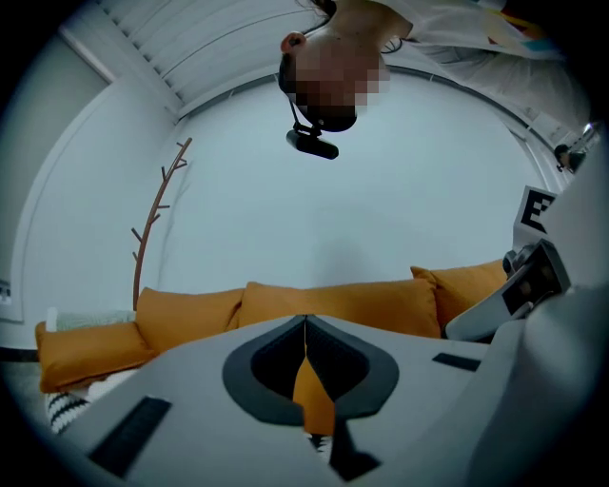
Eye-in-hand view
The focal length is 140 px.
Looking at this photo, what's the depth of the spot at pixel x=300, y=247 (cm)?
Approx. 57 cm.

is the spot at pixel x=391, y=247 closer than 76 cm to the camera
Yep.

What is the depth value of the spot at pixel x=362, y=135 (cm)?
Approx. 66 cm.

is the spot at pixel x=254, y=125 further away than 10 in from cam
Yep.

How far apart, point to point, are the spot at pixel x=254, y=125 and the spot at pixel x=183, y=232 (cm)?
Approx. 89 cm.

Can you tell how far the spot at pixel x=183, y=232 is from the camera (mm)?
Approx. 704 mm.

